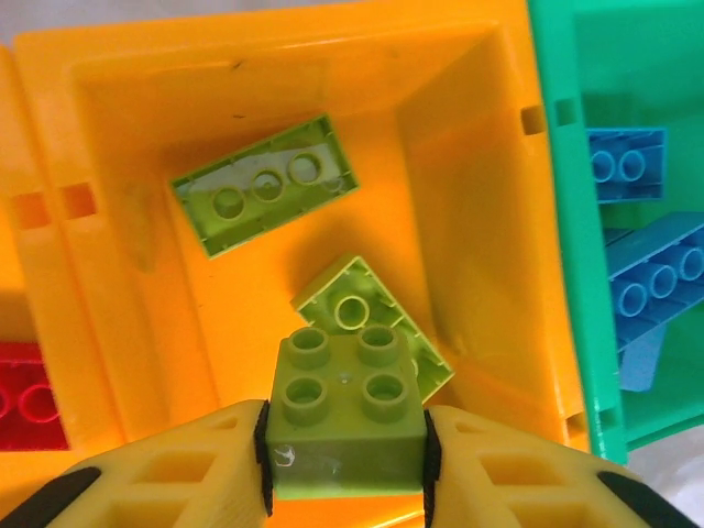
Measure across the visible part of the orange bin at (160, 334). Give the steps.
True span: about 12.9 cm
Edges: (21, 258), (554, 219)
Span in pixels = sqrt((554 - 21)^2 + (258 - 219)^2) = 534 px
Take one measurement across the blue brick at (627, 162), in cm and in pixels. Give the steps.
True span: about 3.1 cm
Edges: (626, 127), (630, 201)
Span in pixels = sqrt((630 - 626)^2 + (201 - 127)^2) = 74 px
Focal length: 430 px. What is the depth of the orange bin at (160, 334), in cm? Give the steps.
Distance = focal length * true span / span in pixels = 430 * 12.9 / 534 = 10.4 cm
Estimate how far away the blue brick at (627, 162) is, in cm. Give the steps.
Distance = focal length * true span / span in pixels = 430 * 3.1 / 74 = 18.0 cm
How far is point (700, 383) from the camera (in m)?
0.195
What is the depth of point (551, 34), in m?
0.111
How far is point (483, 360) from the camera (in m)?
0.158
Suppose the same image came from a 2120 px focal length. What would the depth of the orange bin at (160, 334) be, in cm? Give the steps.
Distance = focal length * true span / span in pixels = 2120 * 12.9 / 534 = 51.2 cm
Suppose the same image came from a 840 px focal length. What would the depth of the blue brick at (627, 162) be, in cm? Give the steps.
Distance = focal length * true span / span in pixels = 840 * 3.1 / 74 = 35.2 cm
